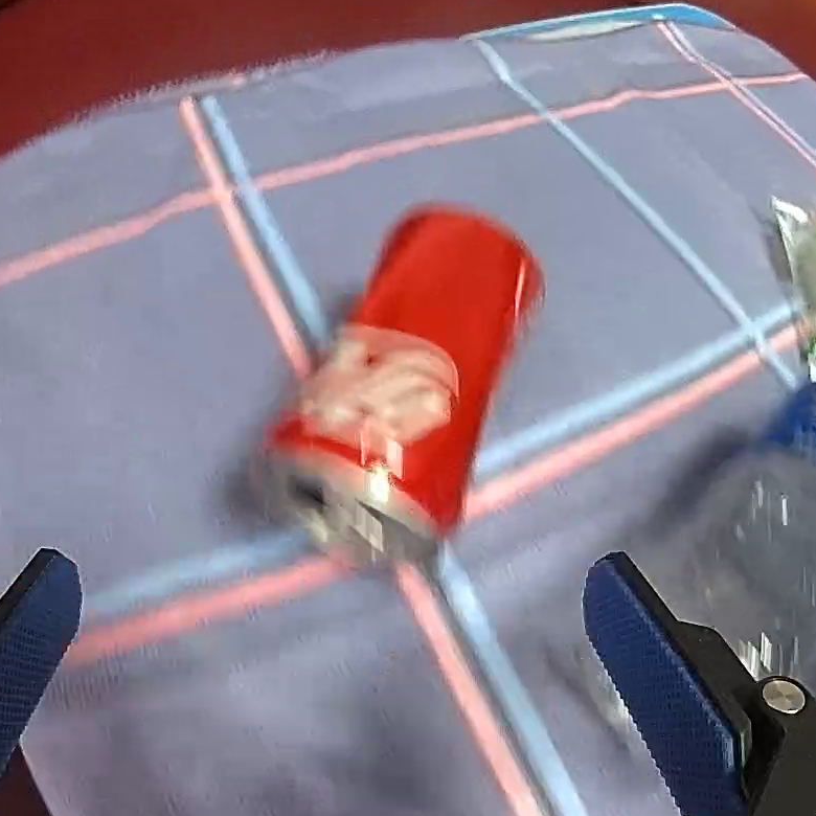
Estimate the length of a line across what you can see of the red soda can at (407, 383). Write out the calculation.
Physical size ≈ 4.2 cm
Edges: (334, 339), (482, 429)
Size in pixels = √((482 - 334)² + (429 - 339)²) = 173 px
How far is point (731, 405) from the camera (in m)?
0.20
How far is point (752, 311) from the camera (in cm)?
22.9
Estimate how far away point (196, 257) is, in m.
0.25
